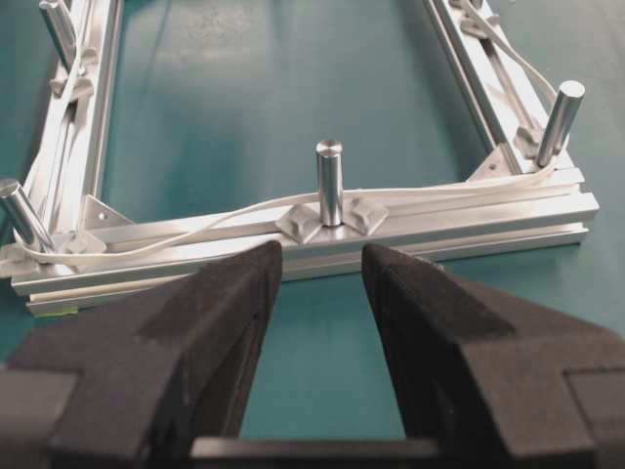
(1) distance camera the point at (x=30, y=276)
Answer in inches. Just the number.
Solution: 12.7
(2) Tell me the depth offset from the point at (x=345, y=431) to the point at (x=510, y=208). Answer in inches. Just the number.
Solution: 1.7
(3) From the camera's viewpoint, is the point at (x=368, y=315) closer in than the point at (x=217, y=146)?
Solution: Yes
(4) Which is farther from the spot the photo was taken from, the point at (x=509, y=163) or the point at (x=445, y=108)?
Solution: point at (x=445, y=108)
(5) Estimate the distance that separates the point at (x=509, y=163) and the point at (x=510, y=208). Answer in inches. Just the number.
Solution: 1.4
(6) How far apart are the point at (x=345, y=431) and the point at (x=217, y=146) in real space, point to point? Answer in inches. Just the number.
Solution: 8.0
(7) Give me the direct distance from the point at (x=445, y=108) to the point at (x=368, y=315). Answer in inches. Just the number.
Solution: 6.6
